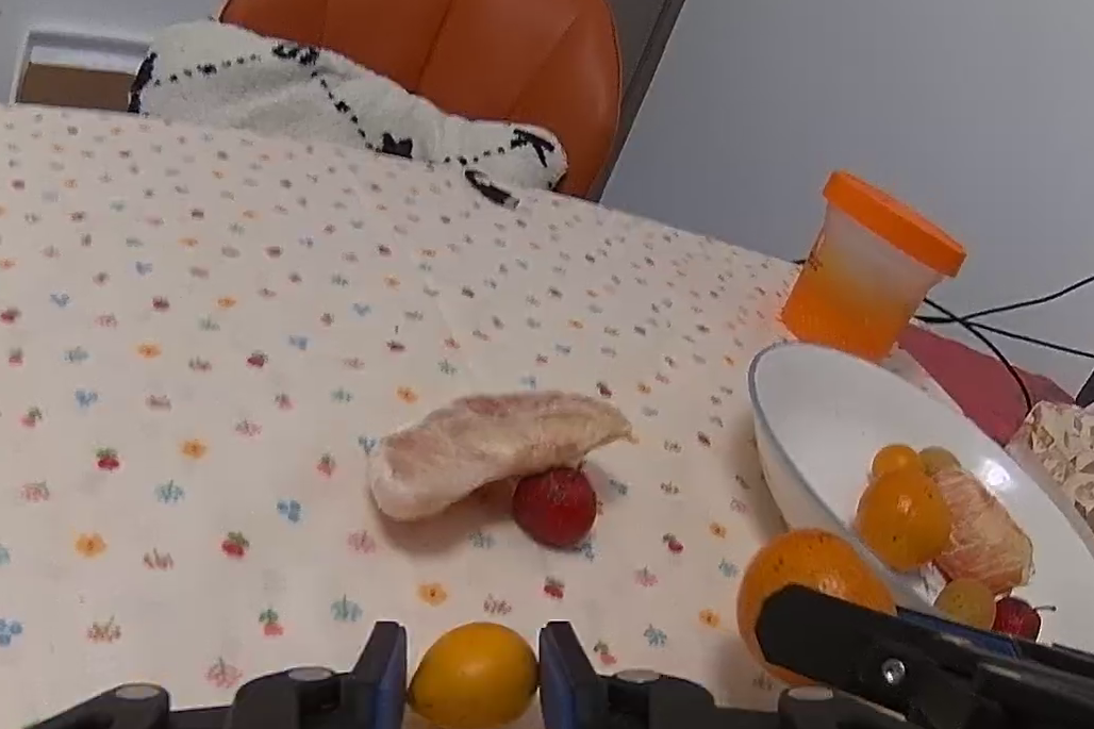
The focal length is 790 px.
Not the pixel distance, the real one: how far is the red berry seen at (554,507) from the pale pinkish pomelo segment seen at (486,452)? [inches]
~1.0 in.
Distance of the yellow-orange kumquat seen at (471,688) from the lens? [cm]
~14.6 cm.
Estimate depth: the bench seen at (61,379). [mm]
~214 mm.
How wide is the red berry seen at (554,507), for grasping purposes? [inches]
~1.0 in.
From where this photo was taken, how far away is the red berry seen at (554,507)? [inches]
~8.8 in.
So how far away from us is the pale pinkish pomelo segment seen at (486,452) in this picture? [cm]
~21.8 cm.
